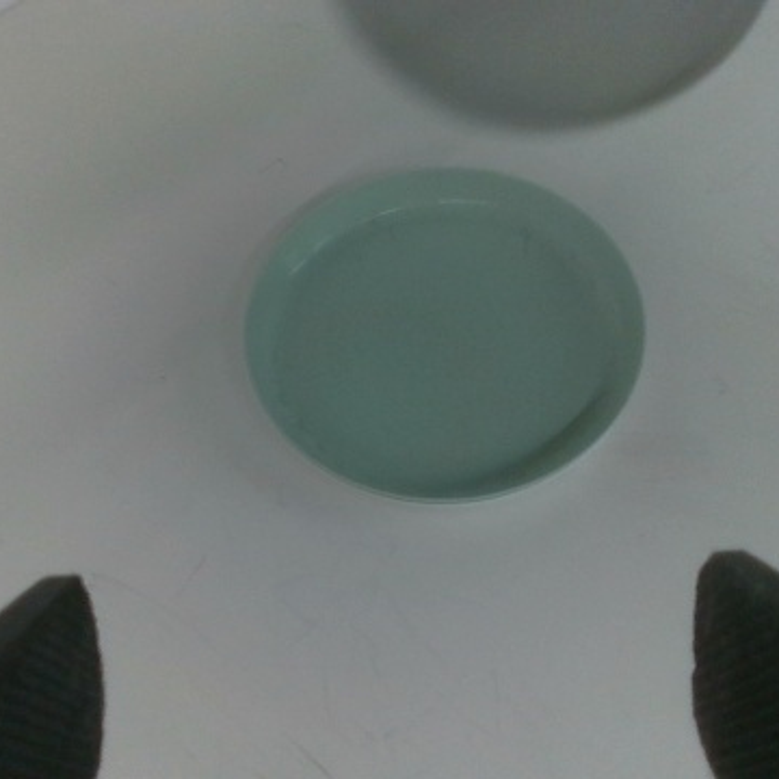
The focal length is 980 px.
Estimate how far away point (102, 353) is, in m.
0.488
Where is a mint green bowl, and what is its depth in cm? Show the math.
Location: (446, 310)
Endpoints: (247, 335), (641, 335)
Size in pixels = 641 - 247 = 394 px
True size ≈ 18.7 cm
Depth = focal length * true size / size in pixels = 980 * 18.7 / 394 = 46.5 cm
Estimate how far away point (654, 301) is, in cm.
49.0
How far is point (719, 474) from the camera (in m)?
0.437
